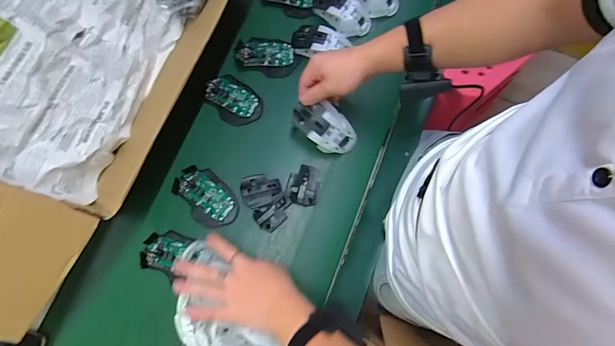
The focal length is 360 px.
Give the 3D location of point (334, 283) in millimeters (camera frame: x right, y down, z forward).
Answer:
(43, 176, 577)

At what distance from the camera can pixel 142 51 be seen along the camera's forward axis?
556 mm

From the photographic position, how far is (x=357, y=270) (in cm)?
58.9

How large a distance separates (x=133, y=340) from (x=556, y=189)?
676 millimetres

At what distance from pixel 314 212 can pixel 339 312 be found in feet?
0.530

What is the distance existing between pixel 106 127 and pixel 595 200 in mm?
547

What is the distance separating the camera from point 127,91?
1.778ft

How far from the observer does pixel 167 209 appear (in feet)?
2.225

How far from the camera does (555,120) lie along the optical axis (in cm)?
28.5

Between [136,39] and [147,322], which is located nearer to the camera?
[136,39]

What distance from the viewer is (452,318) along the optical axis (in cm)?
39.8

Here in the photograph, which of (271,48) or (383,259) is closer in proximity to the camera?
(383,259)

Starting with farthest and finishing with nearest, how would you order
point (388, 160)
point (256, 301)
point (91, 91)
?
point (388, 160)
point (91, 91)
point (256, 301)

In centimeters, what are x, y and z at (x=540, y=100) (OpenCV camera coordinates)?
(21.0, -6.5, 33.4)

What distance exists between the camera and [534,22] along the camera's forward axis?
1.343 feet

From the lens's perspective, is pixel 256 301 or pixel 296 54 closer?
pixel 256 301

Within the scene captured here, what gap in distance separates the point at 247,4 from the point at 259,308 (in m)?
0.597

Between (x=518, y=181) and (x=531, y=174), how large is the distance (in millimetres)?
12

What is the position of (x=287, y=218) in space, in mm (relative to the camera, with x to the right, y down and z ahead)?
(-34, 76, 600)

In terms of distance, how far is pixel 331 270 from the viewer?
1.915 ft

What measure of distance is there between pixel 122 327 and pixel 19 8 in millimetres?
511

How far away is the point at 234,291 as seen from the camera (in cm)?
47.4

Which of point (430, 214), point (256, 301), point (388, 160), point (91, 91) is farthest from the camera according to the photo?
point (388, 160)
